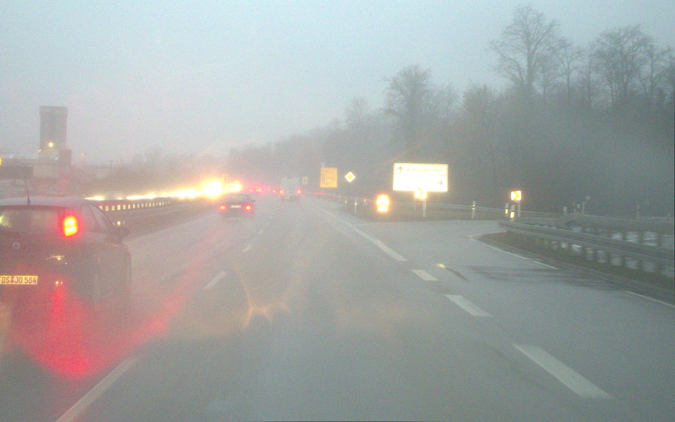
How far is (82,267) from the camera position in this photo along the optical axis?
41.3 ft

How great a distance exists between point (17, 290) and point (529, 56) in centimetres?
5595

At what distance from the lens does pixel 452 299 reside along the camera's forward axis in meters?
66.6

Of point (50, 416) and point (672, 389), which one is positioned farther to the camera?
point (672, 389)

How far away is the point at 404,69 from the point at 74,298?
5496cm

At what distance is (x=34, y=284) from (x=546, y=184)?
61.0 meters

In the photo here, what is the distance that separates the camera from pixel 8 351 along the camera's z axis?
12353mm

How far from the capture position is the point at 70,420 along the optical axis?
803 cm

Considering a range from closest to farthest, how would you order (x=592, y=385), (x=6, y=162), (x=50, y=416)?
(x=50, y=416), (x=592, y=385), (x=6, y=162)

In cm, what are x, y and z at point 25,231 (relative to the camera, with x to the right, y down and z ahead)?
(-320, 25, 1247)

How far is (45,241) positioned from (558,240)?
60.8 m

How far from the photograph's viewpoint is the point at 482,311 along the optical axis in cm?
6639

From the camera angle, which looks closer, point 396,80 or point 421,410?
point 421,410

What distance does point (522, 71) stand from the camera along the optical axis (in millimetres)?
66087

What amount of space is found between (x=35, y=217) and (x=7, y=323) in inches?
44.4

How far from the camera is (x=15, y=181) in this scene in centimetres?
1248

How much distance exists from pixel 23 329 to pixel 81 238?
3.60 feet

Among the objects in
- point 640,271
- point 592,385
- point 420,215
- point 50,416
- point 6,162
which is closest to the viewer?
point 50,416

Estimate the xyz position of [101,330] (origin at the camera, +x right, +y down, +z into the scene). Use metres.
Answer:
(-2.42, 1.27, 12.49)

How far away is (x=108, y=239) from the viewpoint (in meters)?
12.7

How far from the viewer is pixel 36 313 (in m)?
12.5

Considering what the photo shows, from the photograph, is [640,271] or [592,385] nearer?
[592,385]

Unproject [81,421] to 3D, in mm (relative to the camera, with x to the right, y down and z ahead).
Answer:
(-1708, 1437, 8118)
